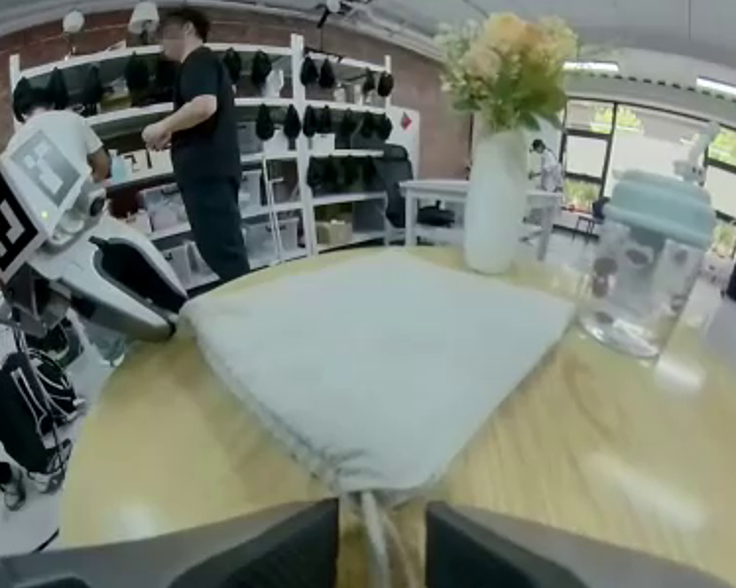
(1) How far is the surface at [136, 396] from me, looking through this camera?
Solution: 0.6 feet
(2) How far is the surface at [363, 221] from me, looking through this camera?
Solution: 11.4 feet
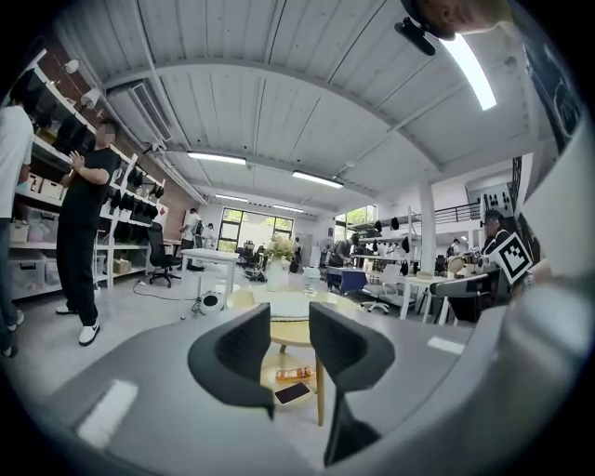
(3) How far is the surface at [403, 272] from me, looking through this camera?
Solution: 6.9 feet
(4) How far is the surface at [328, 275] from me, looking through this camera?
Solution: 10.8 feet
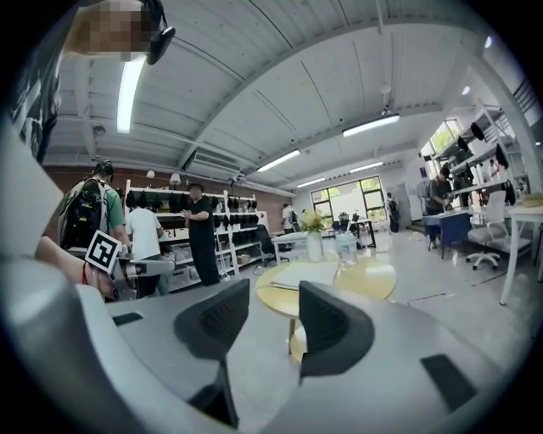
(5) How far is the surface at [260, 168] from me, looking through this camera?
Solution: 10.4 feet
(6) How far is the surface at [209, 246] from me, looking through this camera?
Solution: 5.4 feet
